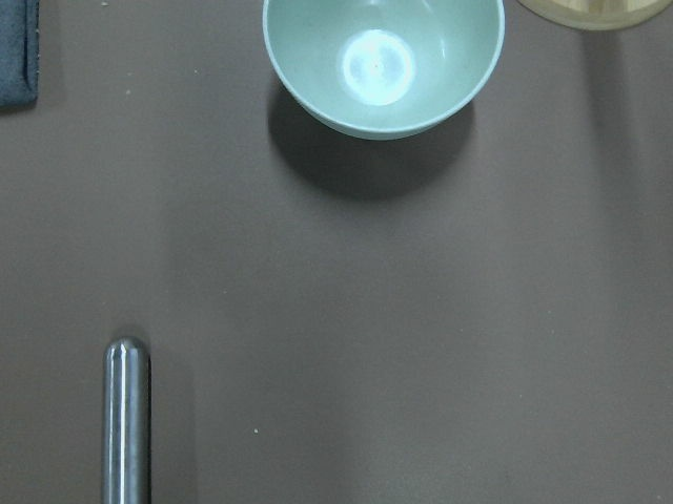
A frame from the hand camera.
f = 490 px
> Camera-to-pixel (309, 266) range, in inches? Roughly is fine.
12
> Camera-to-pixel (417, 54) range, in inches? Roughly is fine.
12
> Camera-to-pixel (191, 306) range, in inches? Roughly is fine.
12
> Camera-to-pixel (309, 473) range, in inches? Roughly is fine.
11
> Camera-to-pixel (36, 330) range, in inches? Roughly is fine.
12
